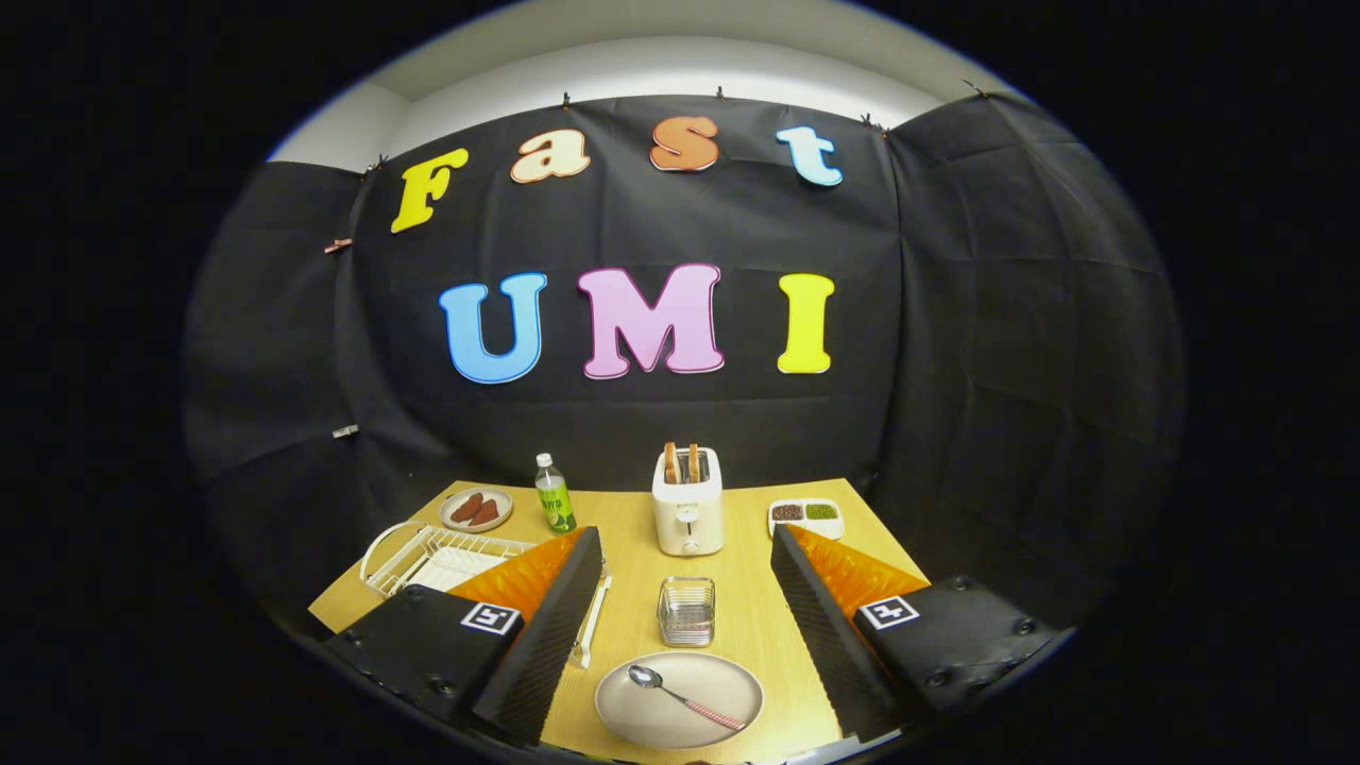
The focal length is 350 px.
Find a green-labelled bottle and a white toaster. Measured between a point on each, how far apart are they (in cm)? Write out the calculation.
Green-labelled bottle: pixel (549, 485), depth ≈ 61.9 cm
White toaster: pixel (686, 503), depth ≈ 55.4 cm
Gap in the image plane ≈ 26.8 cm
Depth gap = 61.9 - 55.4 = 6.5 cm
Straight-line distance = √(gap in the image plane² + depth gap²) = √(26.8² + 6.5²) = 27.6 cm
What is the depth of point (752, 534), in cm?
65.8
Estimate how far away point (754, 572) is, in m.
0.543
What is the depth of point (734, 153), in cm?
73.5
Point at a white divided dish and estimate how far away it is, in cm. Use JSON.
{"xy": [829, 527], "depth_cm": 62.9}
